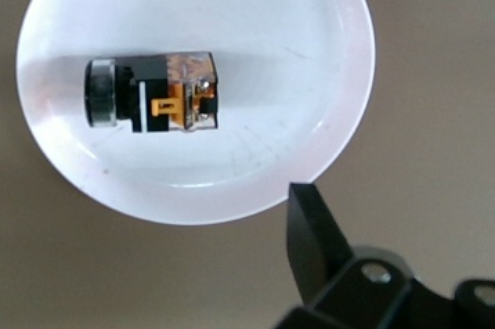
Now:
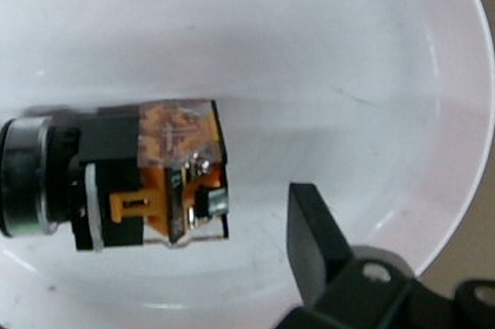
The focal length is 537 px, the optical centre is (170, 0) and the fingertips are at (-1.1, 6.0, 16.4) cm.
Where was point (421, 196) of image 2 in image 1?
[336, 115]
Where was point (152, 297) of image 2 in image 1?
[168, 179]
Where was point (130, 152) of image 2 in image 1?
[163, 76]
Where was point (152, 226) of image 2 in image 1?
[174, 120]
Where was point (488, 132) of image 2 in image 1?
[370, 81]
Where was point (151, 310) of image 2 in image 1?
[167, 187]
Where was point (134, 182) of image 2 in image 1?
[165, 93]
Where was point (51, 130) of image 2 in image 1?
[116, 66]
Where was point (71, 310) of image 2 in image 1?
[118, 184]
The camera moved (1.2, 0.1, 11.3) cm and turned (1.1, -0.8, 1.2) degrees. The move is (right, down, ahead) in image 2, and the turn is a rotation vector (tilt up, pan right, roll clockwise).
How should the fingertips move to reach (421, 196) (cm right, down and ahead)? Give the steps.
In image 1: (336, 115)
Lens distortion: small
Without the rotation = (336, 115) rotated by (-1.1, 0.8, -1.2) degrees = (347, 123)
Parallax in x = 347 - 421 = -74 px
Pixels from centre = 347 - 170 = 177 px
Depth = (focal length * move right - pixels from centre * move ahead) / parallax = (537 * 1.2 - 177 * 11.3) / (-74) = (644.4 - 2000.1) / (-74) = -1355.7 / (-74) = 18.3 cm
Right of the camera = (x - centre x) * depth / focal length = (421 - 170) * 18.3 / 537 = 8.6 cm
Down from the camera = (y - centre y) * depth / focal length = (196 - 0) * 18.3 / 537 = 6.7 cm
From the fingertips = (right, down, depth) - fingertips = (8.6, 6.7, 18.3) - (-1.1, 6.0, 16.4) = (9.7, 0.7, 1.9) cm
Would the fingertips close on that exact spot? no
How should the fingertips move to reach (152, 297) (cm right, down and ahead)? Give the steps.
In image 1: (168, 179)
Lens distortion: small
Without the rotation = (168, 179) rotated by (-1.1, 0.8, -1.2) degrees = (179, 190)
Parallax in y = 190 - 297 = -107 px
Pixels from centre = 190 - 0 = 190 px
Depth = (focal length * move down - pixels from centre * move ahead) / parallax = (537 * 0.1 - 190 * 11.3) / (-107) = (53.7 - 2147) / (-107) = -2093.3 / (-107) = 19.6 cm
Right of the camera: about -0.7 cm
Down from the camera: about 11.0 cm
From the fingertips = (right, down, depth) - fingertips = (-0.7, 11.0, 19.6) - (-1.1, 6.0, 16.4) = (0.4, 5.0, 3.2) cm
Would the fingertips close on that exact spot? no
